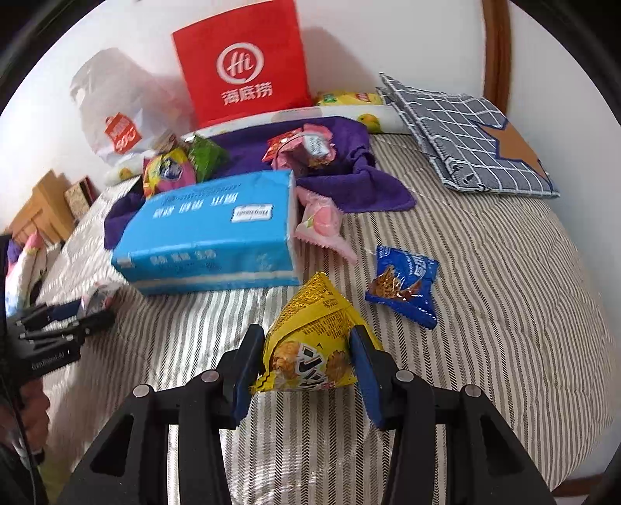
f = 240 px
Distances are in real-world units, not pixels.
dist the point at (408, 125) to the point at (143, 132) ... 0.49 m
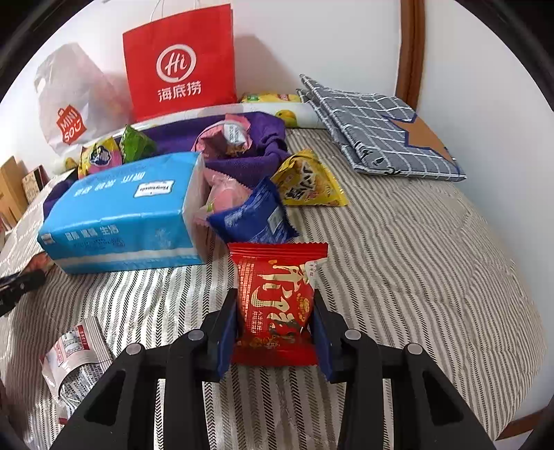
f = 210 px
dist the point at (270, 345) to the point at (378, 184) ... 0.23 m
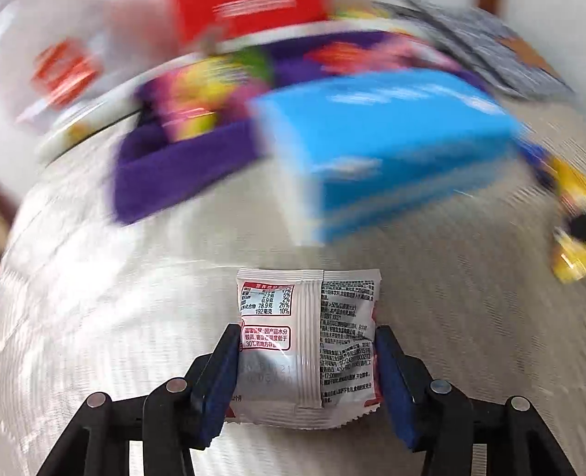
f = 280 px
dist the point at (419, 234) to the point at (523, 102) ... 0.31 m
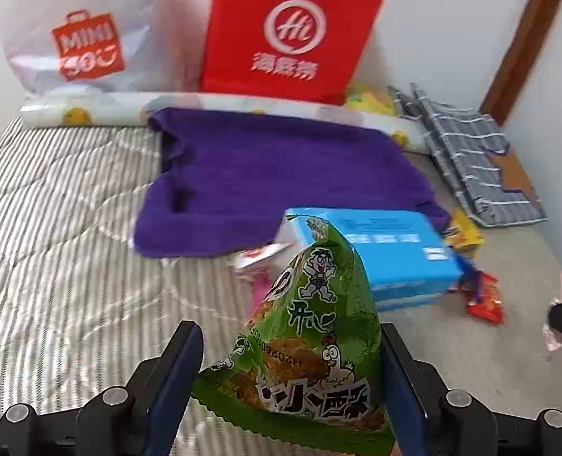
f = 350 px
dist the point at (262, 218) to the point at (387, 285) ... 0.12 m
